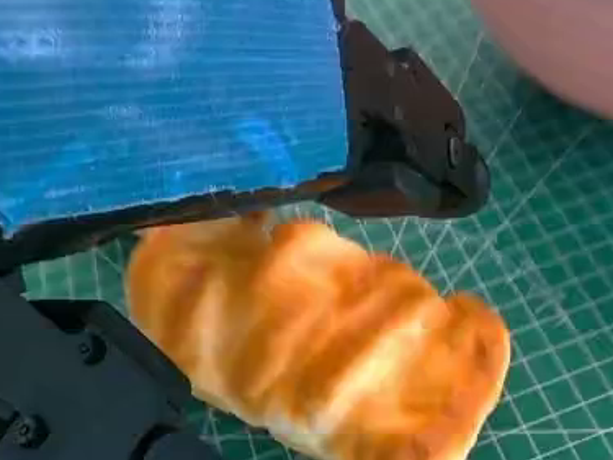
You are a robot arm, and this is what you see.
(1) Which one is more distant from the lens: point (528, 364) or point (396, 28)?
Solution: Point (396, 28).
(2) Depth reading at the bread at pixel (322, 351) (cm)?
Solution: Around 16 cm.
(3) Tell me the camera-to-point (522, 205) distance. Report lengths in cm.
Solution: Around 23 cm.
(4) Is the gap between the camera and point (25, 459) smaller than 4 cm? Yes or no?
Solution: No.
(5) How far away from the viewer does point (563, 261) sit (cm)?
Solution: Around 21 cm.
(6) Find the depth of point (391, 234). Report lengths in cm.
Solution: Around 23 cm.
